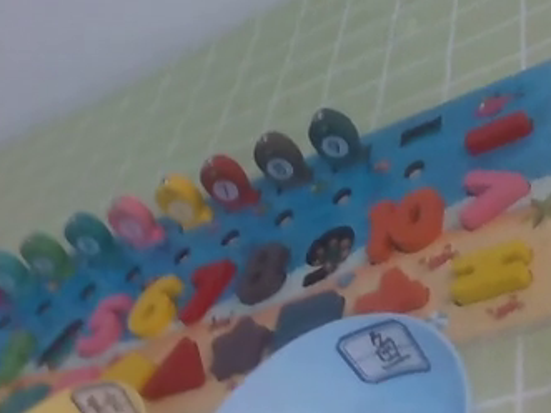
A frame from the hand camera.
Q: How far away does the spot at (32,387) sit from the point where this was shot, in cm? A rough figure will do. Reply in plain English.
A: I'd say 59 cm.
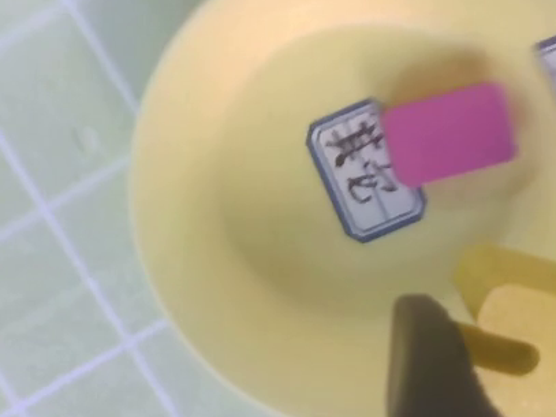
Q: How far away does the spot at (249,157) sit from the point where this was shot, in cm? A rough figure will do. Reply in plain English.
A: I'd say 24 cm.
